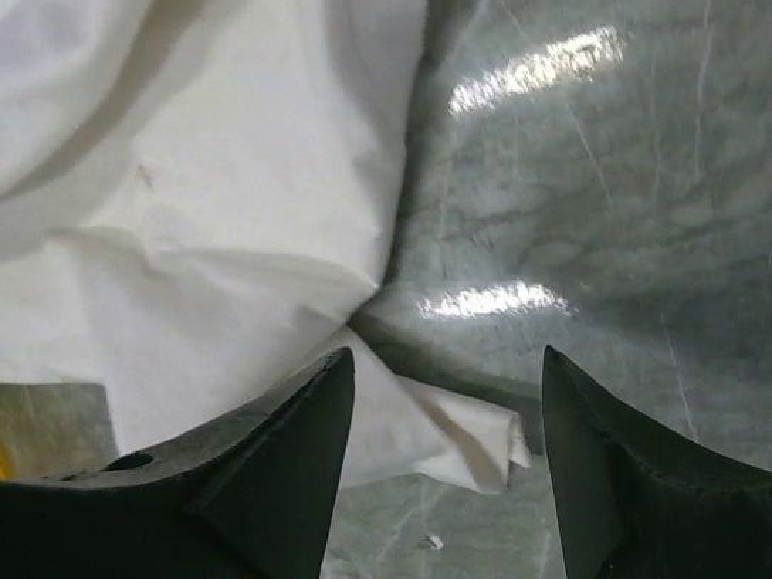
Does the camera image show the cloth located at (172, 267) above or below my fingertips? above
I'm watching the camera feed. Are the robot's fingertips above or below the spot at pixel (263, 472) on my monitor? above
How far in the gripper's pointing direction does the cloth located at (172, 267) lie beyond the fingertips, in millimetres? 98
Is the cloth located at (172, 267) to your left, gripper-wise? yes
